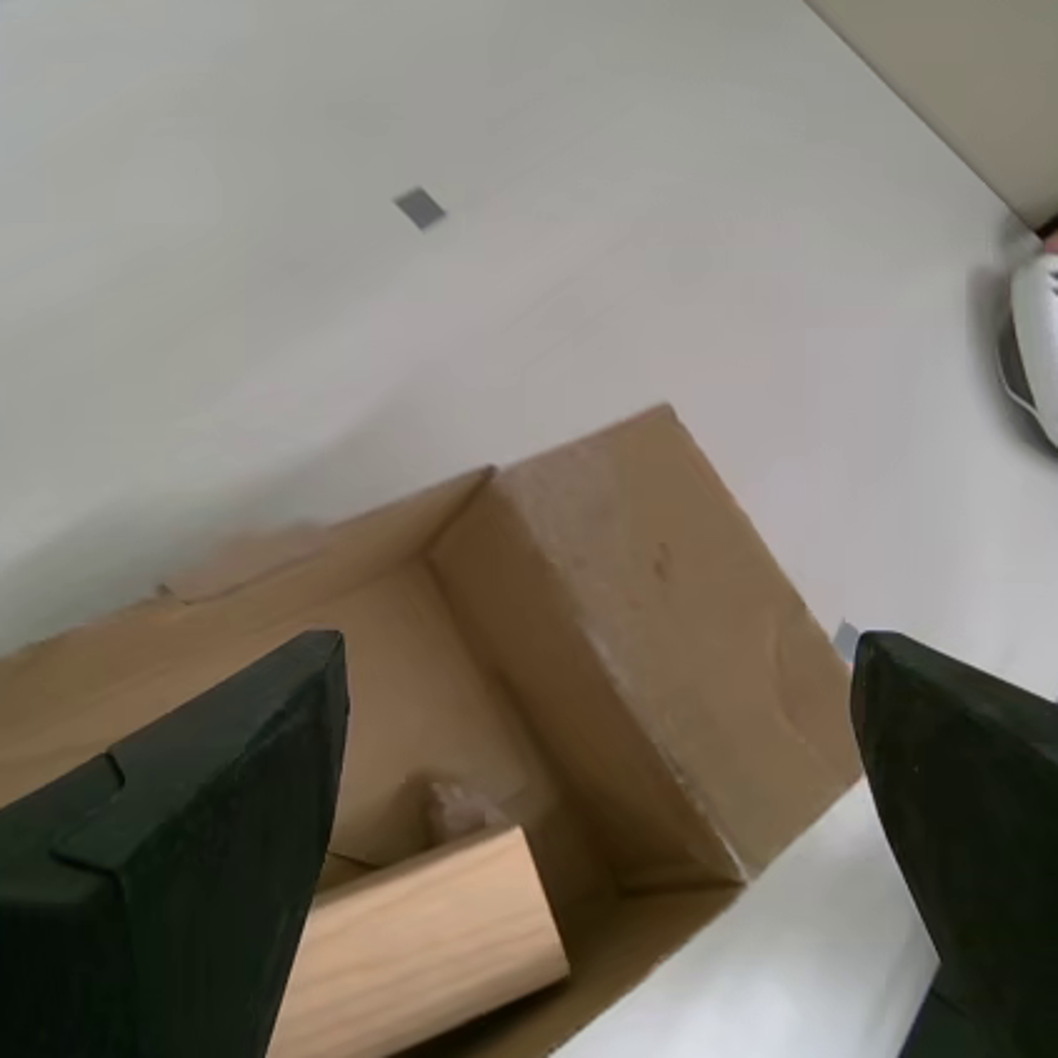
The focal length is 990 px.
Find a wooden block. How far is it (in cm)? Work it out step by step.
Position in the image: (438, 939)
Endpoints: (355, 883), (425, 1039)
Apparent size = √((425 - 355)² + (1039 - 883)²) = 171 px
Physical size ≈ 6.2 cm
Distance from the camera = focal length · physical size / apparent size = 990 · 6.2 / 171 = 35.9 cm
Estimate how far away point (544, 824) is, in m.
0.464
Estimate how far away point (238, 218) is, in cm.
54.9
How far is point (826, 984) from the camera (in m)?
0.495
